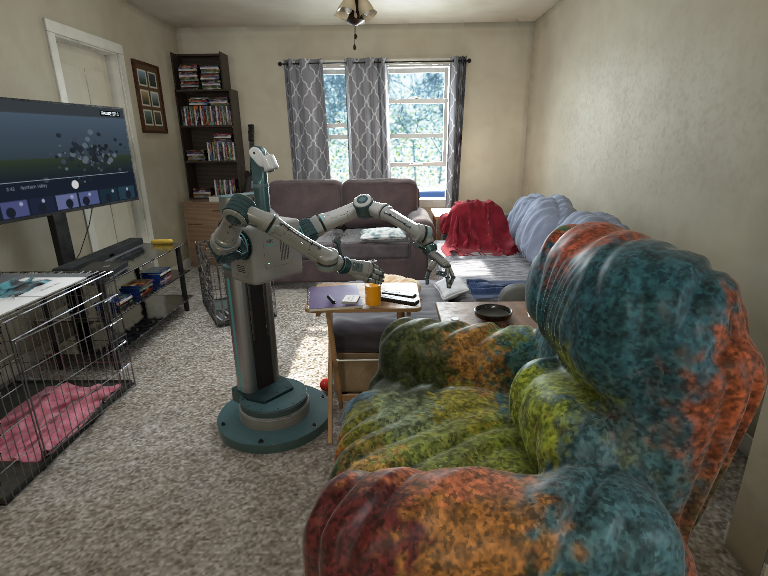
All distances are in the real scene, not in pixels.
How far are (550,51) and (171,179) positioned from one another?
389.3cm

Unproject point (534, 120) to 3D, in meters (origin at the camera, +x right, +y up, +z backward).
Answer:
(1.560, 1.736, -4.803)

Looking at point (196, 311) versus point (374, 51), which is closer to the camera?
point (196, 311)

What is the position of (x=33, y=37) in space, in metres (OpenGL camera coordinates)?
(-2.199, 1.571, -2.907)

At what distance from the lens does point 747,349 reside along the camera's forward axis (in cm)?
91.4

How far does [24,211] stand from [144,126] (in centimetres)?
210.5

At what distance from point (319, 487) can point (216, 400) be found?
2.970 feet

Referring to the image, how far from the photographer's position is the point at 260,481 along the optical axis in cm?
185.1

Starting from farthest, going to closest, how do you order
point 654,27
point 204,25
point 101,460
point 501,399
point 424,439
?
point 204,25
point 654,27
point 101,460
point 501,399
point 424,439

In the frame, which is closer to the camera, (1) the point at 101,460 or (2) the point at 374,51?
(1) the point at 101,460

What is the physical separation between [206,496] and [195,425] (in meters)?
0.520

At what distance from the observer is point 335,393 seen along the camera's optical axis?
248.8 centimetres

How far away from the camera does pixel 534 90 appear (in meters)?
4.794

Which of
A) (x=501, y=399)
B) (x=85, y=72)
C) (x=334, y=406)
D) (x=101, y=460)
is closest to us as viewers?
(x=501, y=399)

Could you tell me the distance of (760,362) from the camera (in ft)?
2.990

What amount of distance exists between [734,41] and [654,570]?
2.229 meters

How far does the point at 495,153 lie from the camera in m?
5.175

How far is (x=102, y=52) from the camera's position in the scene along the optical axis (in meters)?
3.684

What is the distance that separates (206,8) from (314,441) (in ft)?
13.171

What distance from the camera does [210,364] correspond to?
2835mm

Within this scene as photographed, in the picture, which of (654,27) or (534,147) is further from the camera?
(534,147)

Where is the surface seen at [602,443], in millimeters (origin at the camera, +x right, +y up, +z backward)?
(462, -329, -980)

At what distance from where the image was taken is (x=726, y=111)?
206.5 cm
